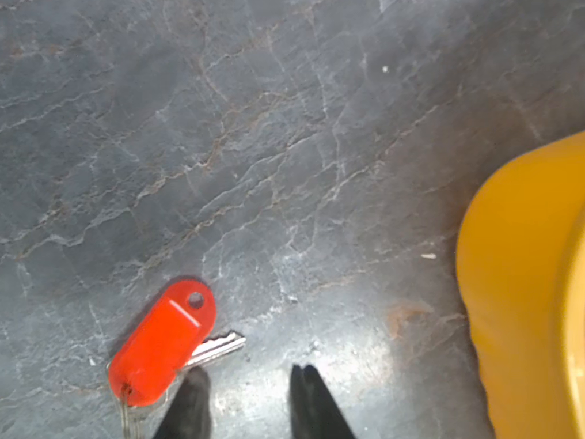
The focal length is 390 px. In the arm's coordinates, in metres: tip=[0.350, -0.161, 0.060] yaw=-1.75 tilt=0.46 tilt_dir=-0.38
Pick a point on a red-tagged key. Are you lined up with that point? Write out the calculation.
Red-tagged key: pixel (178, 324)
Going straight down, the gripper lands at: (236, 300)
Offset right in the picture ≈ -0.021 m
Offset up in the picture ≈ -0.006 m
Picture right, in the arm's axes = (cos(yaw), sin(yaw)) = (cos(-1.75), sin(-1.75)) = (-0.178, -0.984)
Picture up, in the arm's axes = (-sin(yaw), cos(yaw)) = (0.984, -0.178)
Move = offset right × picture right + offset up × picture up = -0.021 × (-0.178, -0.984) + (-0.006) × (0.984, -0.178) = (-0.002, 0.022) m
Goal = tip + move = (0.350, -0.161) + (-0.002, 0.022) = (0.348, -0.139) m
Length of the move = √((-0.002)² + 0.022²) = 0.022 m
Lined up (within 0.02 m)? 0.022 ≥ 0.02, so no
